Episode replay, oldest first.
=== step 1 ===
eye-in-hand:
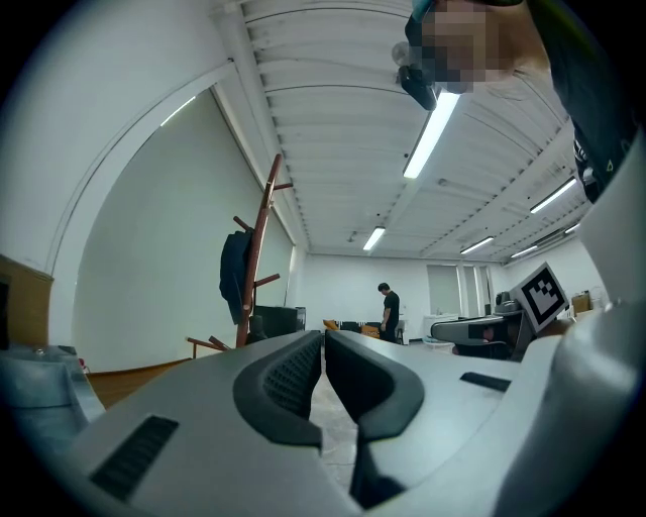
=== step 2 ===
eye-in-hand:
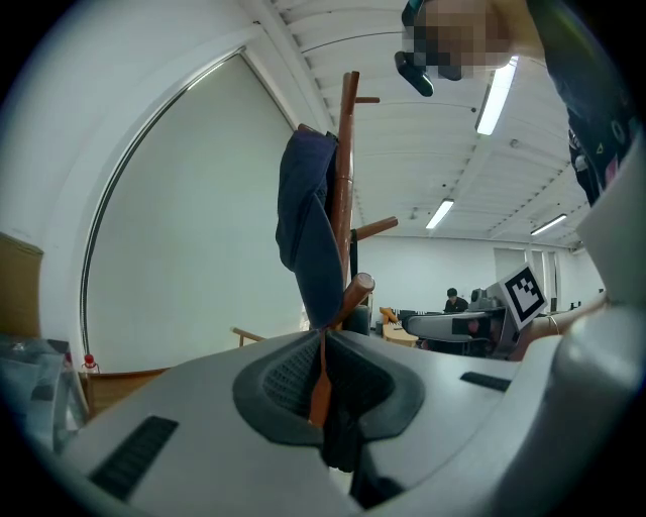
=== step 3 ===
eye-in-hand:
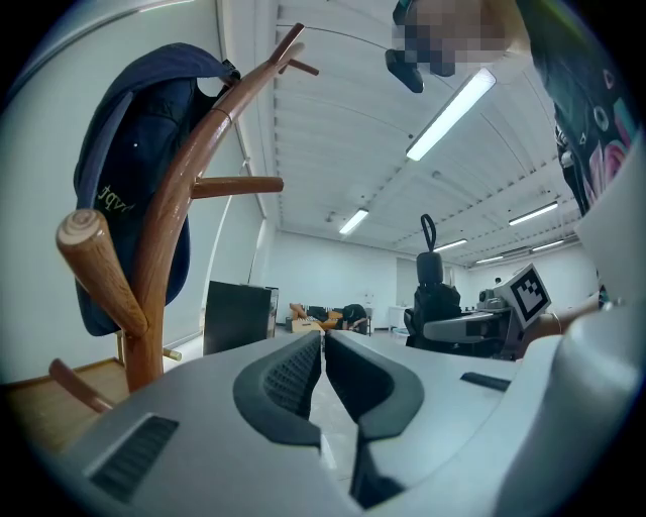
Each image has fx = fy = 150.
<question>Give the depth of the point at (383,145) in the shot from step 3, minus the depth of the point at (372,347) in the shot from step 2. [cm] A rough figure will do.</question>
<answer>160 cm</answer>
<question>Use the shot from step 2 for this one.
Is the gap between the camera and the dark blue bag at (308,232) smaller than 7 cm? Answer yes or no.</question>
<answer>No</answer>
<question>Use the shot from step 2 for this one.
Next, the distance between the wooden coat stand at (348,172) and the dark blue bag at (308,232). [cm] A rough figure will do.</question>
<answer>Approximately 15 cm</answer>
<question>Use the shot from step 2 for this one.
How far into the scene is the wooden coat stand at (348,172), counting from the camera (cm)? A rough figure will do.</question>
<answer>Approximately 22 cm</answer>
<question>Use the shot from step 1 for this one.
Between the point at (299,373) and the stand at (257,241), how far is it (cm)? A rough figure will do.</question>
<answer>Approximately 48 cm</answer>
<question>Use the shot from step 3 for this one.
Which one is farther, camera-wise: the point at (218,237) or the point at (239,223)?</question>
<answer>The point at (239,223)</answer>
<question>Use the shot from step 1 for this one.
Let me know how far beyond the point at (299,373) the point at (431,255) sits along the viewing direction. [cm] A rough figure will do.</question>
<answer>Approximately 465 cm</answer>
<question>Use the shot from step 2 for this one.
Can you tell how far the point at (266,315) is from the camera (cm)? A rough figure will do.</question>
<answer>Approximately 117 cm</answer>
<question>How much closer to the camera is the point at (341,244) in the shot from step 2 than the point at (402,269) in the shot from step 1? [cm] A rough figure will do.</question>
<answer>457 cm</answer>
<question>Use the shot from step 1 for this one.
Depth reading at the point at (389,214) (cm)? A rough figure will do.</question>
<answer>Approximately 302 cm</answer>
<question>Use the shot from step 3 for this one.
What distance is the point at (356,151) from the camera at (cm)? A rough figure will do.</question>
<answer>Approximately 185 cm</answer>
